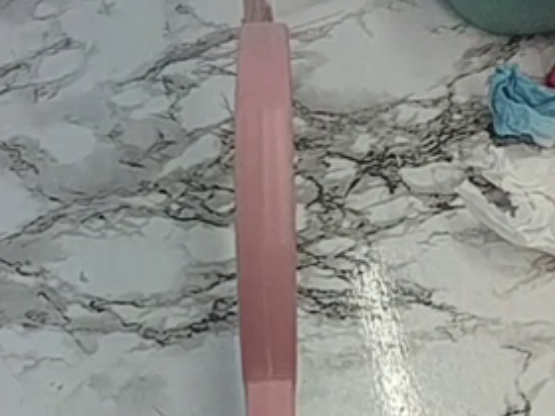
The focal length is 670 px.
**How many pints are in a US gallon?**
Eight pints

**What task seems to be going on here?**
It isn't clear, but it may be tidying or picking up items from a marbled surface.

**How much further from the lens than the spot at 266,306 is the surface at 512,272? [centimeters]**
24.9

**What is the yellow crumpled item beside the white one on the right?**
It's blue, not yellow; it looks like crumpled cloth or plastic.

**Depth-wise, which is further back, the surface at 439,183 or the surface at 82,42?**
surface at 82,42

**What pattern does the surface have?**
It has a marble look, with dark, branching veins over white and grey.

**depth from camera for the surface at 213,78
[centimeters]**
43.7

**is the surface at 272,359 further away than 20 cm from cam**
no

